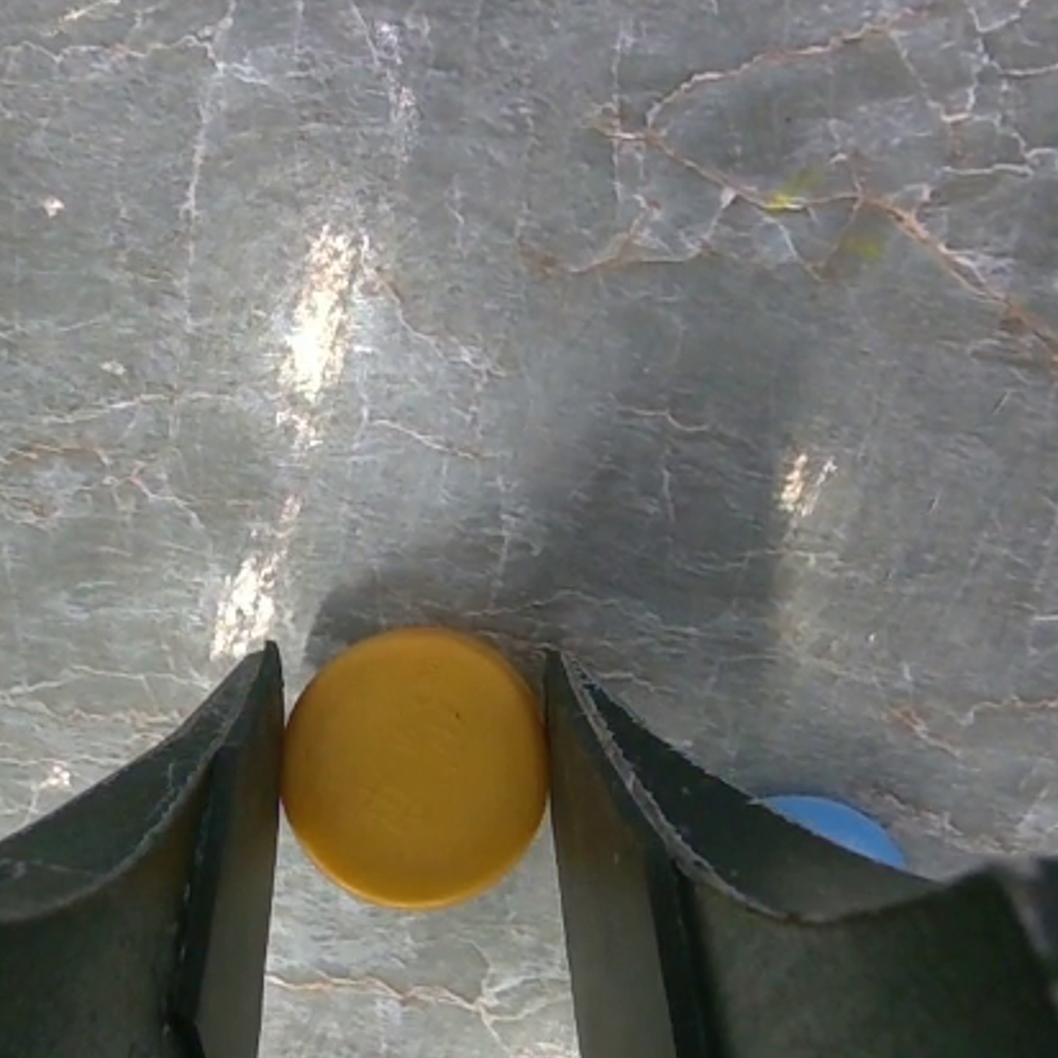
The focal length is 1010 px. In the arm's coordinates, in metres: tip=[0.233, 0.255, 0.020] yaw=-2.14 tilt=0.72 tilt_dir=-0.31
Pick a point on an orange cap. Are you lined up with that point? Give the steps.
Orange cap: pixel (413, 769)
Spot straight below the gripper: (420, 679)
Error right in the picture ~ 0.002 m
Error up in the picture ~ -0.008 m
Picture right, in the arm's axes = (cos(yaw), sin(yaw)) = (cos(-2.14), sin(-2.14)) = (-0.539, -0.842)
Picture up, in the arm's axes = (-sin(yaw), cos(yaw)) = (0.842, -0.539)
Move = error right * picture right + error up * picture up = 0.002 * (-0.539, -0.842) + (-0.008) * (0.842, -0.539) = (-0.008, 0.003) m
Target = tip + move = (0.233, 0.255) + (-0.008, 0.003) = (0.225, 0.258) m
Length of the move = sqrt((-0.008)**2 + 0.003**2) = 0.009 m
Lined up (within 0.02 m)? 0.009 < 0.02, so yes
